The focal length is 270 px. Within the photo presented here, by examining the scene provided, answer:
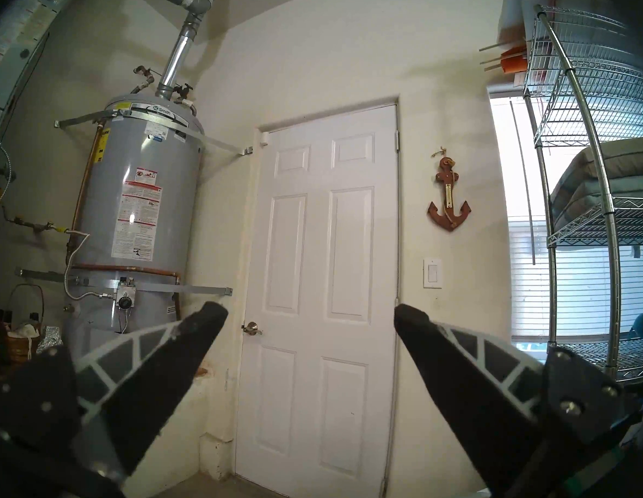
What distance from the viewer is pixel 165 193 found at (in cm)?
130.8

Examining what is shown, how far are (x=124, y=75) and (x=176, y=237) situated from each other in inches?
53.83

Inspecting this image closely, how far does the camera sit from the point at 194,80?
204.9 cm

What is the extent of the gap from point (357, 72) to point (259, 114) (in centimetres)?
65.4

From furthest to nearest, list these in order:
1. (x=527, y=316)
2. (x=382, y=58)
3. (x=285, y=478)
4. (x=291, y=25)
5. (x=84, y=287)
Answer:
(x=291, y=25) > (x=382, y=58) > (x=285, y=478) > (x=84, y=287) > (x=527, y=316)

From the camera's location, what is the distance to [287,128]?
1.546 metres

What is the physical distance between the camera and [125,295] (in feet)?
3.470

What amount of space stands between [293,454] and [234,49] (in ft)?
9.027

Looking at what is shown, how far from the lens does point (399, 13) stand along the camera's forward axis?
1325mm

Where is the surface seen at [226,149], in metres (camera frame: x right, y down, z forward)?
(-0.624, -0.658, 1.689)

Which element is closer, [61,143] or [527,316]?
[527,316]

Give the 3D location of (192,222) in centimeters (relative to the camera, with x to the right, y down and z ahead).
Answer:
(-84.4, -17.4, 167.2)

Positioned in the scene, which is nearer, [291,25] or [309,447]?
[309,447]

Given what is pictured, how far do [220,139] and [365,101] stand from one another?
1019mm

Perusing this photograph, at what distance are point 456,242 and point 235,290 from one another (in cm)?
112.2

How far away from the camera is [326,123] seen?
143.5 centimetres

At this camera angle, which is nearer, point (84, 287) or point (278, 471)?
point (84, 287)

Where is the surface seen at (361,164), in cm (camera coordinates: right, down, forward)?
(20.1, -41.9, 130.9)

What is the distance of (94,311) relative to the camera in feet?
3.384

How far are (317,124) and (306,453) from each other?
1.707 metres

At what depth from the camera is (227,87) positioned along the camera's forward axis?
1.822 m

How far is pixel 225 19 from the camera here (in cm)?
189.6

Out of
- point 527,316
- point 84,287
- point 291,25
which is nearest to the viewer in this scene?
point 527,316
